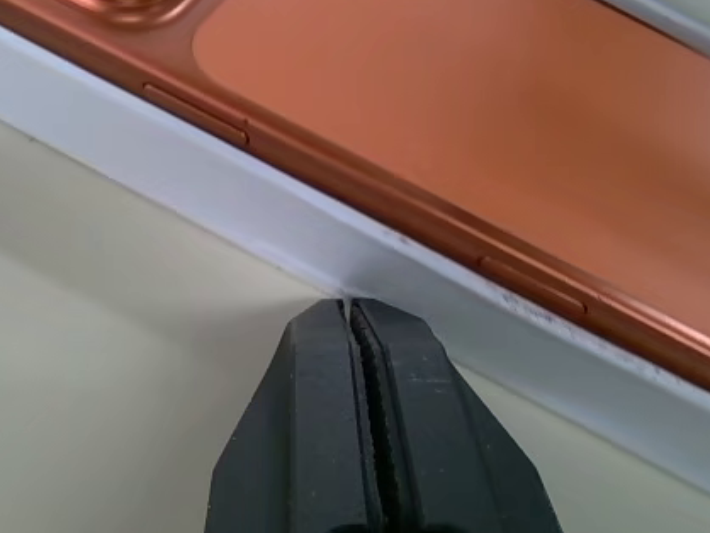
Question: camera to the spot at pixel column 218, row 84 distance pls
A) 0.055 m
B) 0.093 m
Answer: B)

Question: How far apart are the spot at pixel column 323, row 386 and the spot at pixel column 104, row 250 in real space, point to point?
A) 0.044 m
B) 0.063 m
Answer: A)

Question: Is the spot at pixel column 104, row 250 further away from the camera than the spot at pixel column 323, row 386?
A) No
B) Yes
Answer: B)

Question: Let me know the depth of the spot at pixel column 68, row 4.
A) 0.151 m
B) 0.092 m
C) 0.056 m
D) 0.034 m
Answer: B)

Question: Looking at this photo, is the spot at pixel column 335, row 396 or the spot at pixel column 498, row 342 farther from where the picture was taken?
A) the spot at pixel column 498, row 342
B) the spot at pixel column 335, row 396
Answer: A)

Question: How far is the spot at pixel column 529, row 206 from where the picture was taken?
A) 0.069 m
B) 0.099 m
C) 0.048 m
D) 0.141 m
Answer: B)

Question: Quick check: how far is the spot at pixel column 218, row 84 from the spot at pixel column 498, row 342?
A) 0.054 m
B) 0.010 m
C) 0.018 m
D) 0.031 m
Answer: A)

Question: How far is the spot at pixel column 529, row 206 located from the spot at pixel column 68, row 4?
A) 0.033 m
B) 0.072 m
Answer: B)

